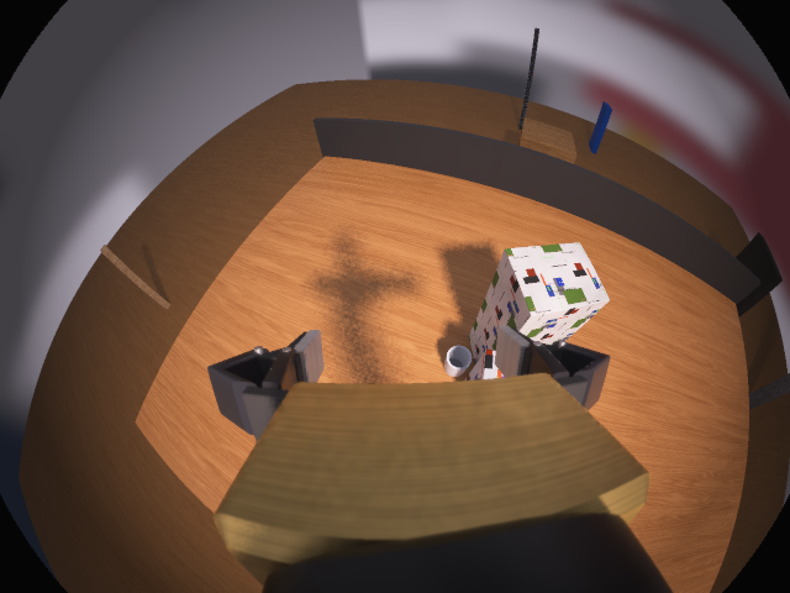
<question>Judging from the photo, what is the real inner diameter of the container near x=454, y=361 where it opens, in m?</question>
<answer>0.036 m</answer>
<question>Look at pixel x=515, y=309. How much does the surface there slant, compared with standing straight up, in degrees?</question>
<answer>0°</answer>
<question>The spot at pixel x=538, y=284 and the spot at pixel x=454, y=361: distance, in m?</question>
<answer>0.264 m</answer>
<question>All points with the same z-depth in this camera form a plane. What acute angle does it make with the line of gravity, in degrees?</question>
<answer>59°</answer>
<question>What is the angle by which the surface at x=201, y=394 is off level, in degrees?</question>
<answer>0°</answer>
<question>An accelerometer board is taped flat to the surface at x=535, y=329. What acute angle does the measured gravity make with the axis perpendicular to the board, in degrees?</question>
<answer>90°</answer>
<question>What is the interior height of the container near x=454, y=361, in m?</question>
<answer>0.058 m</answer>
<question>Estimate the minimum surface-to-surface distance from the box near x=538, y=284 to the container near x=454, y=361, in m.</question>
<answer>0.019 m</answer>
